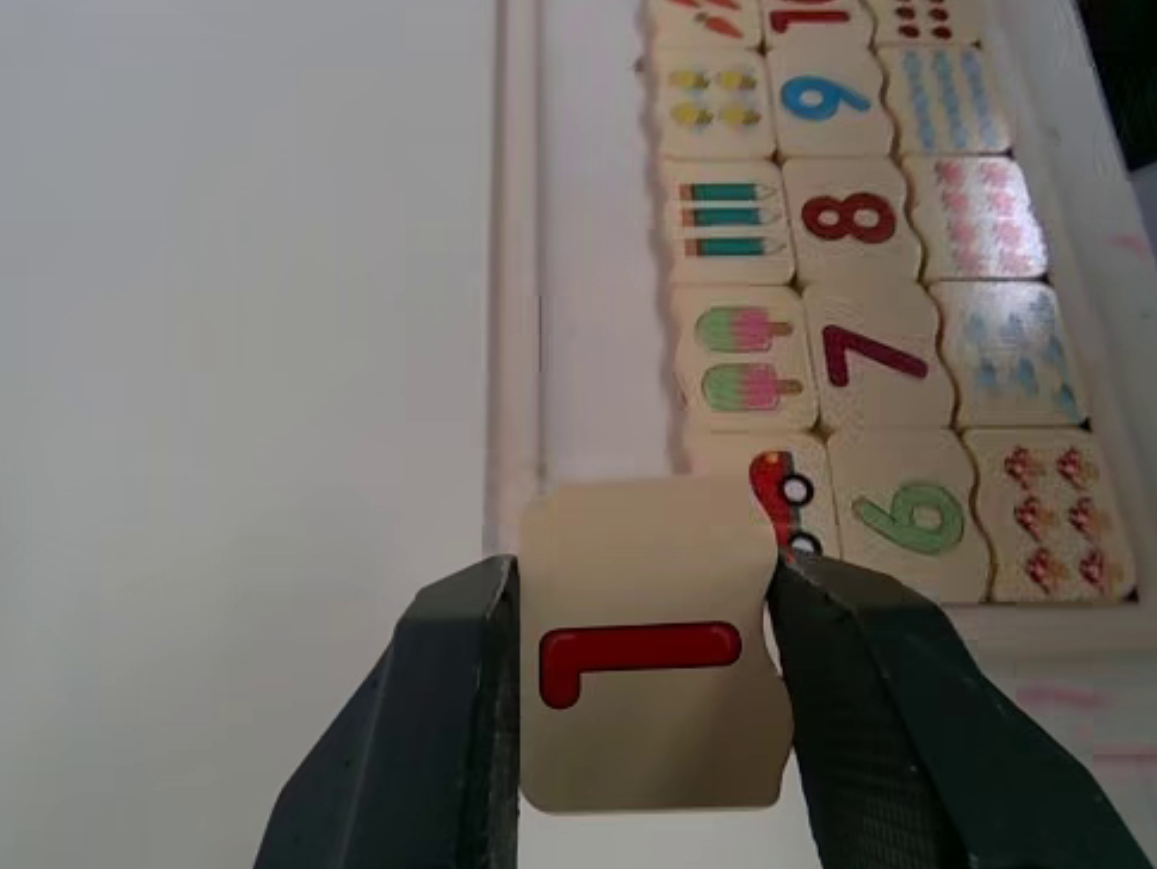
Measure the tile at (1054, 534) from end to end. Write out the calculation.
Actual size: about 3.5 cm
Edges: (1036, 431), (1067, 600)
Size in the image = sqrt((1067 - 1036)^2 + (600 - 431)^2) = 172 px
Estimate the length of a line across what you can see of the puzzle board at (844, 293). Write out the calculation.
Actual size: about 13.2 cm
Edges: (497, 293), (1086, 293)
Size in the image = 1086 - 497 = 589 px
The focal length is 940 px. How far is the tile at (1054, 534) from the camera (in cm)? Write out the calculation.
Distance = focal length * actual size / size in the image = 940 * 3.5 / 172 = 19.1 cm
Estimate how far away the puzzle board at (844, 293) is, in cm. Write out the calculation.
Distance = focal length * actual size / size in the image = 940 * 13.2 / 589 = 21.1 cm
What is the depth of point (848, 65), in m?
0.234
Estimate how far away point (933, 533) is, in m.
0.184
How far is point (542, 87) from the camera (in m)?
0.237
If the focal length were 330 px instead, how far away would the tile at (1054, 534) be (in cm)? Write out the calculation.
Distance = focal length * actual size / size in the image = 330 * 3.5 / 172 = 6.7 cm
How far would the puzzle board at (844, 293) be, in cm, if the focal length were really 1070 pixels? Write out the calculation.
Distance = focal length * actual size / size in the image = 1070 * 13.2 / 589 = 24.0 cm
